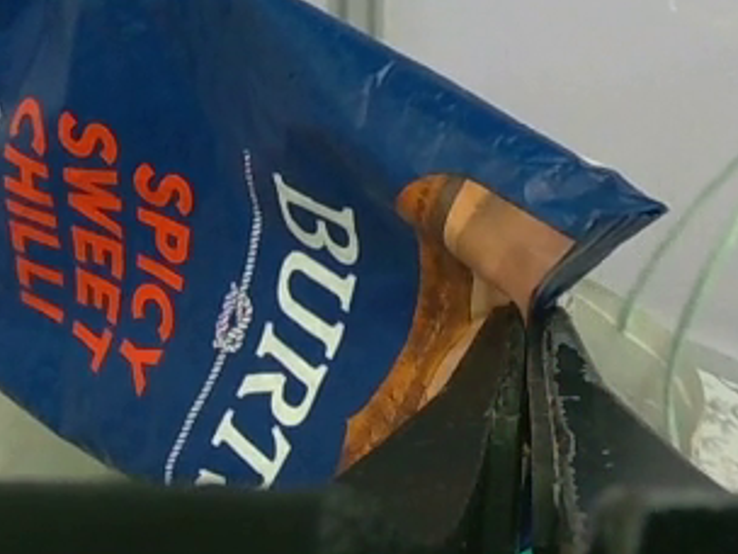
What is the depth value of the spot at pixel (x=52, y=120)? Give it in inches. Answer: The distance between the lens and the spot at pixel (x=52, y=120) is 7.9 inches.
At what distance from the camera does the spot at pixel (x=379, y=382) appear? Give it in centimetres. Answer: The depth of the spot at pixel (x=379, y=382) is 16.8 centimetres.
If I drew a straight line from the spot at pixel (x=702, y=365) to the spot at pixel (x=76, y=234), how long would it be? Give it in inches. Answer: A string stretched from the spot at pixel (x=702, y=365) to the spot at pixel (x=76, y=234) would measure 20.9 inches.
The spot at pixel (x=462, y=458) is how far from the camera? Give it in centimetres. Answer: In this image, the depth of the spot at pixel (x=462, y=458) is roughly 8.6 centimetres.
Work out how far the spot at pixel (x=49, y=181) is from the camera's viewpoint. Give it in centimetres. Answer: Seen from the camera, the spot at pixel (x=49, y=181) lies at a depth of 20.6 centimetres.
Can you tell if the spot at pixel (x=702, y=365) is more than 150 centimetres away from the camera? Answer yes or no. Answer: No
